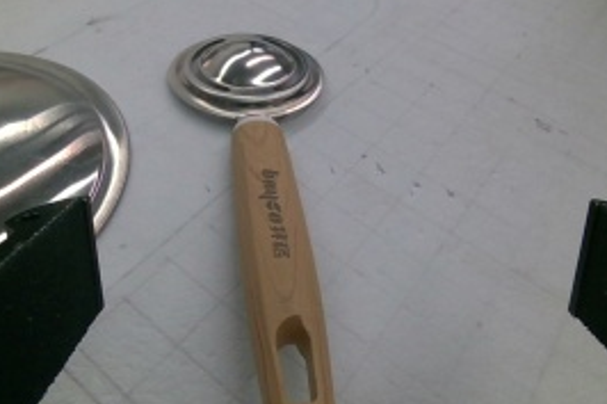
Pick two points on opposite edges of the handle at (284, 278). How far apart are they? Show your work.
True span ≈ 2.1 cm
Endpoints: (246, 285), (316, 274)
Span in pixels = √((316 − 246)² + (285 − 274)²) = 71 px
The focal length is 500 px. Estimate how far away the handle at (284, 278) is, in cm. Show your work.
Distance from the camera = focal length × true span ÷ span in pixels = 500 × 2.1 ÷ 71 = 14.8 cm
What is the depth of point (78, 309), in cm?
8.5
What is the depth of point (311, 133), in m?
0.223
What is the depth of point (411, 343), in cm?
16.2
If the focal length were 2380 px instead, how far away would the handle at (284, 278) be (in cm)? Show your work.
Distance from the camera = focal length × true span ÷ span in pixels = 2380 × 2.1 ÷ 71 = 70.4 cm
